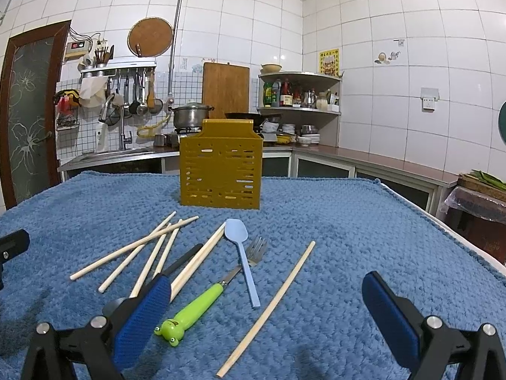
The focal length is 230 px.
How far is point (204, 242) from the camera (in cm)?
30.2
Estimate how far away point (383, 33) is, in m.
1.289
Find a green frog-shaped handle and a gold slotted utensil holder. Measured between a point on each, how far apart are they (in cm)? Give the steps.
Green frog-shaped handle: pixel (189, 314), depth ≈ 16.9 cm
Gold slotted utensil holder: pixel (220, 168), depth ≈ 40.1 cm
Gap across the image ≈ 15.5 cm
Depth gap = 40.1 − 16.9 = 23.2 cm
Distance = √(gap across the image² + depth gap²) = √(15.5² + 23.2²) = 27.9 cm
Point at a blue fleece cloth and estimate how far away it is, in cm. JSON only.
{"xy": [359, 244], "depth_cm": 31.8}
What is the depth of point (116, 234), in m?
0.295
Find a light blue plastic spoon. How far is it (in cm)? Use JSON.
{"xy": [242, 255], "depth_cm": 26.7}
